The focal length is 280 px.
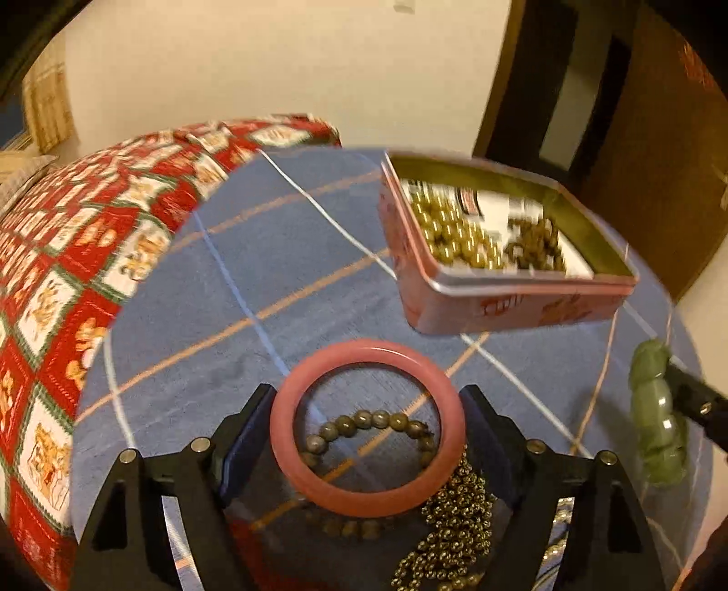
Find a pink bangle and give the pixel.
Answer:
(366, 428)

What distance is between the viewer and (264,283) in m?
0.158

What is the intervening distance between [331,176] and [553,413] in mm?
263

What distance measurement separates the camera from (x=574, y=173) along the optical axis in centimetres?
221.6

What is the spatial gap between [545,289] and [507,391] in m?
0.061

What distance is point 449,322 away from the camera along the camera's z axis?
144mm

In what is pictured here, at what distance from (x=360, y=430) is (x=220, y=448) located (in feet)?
0.216

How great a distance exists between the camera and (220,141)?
0.296m

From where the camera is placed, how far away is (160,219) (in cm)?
19.4

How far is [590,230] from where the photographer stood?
0.639ft

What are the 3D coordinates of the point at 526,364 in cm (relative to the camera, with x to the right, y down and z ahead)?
(9.5, 3.0, 14.6)

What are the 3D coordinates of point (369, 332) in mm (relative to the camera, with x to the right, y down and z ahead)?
(1, 10, 150)

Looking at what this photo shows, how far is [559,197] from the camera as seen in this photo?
0.750 ft

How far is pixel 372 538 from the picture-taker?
0.085m

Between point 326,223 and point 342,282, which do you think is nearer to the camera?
point 342,282

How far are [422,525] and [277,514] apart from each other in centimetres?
6.0

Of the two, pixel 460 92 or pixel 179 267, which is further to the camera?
pixel 460 92
